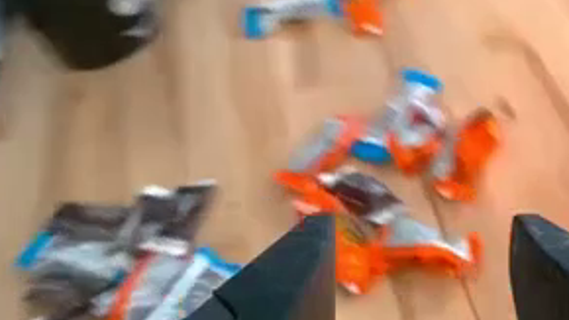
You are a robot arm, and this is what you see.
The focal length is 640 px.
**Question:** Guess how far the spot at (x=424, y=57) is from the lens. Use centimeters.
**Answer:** Close to 50.0 cm.

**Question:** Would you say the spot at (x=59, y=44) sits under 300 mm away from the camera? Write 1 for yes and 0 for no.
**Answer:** 0

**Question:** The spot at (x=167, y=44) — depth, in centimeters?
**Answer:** About 56.7 cm from the camera.

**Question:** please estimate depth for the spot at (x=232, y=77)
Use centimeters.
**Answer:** I'd say 52.6 cm.

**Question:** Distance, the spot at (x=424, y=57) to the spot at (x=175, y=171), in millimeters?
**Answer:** I get 211 mm.

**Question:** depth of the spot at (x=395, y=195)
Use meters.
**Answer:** That's 0.411 m.

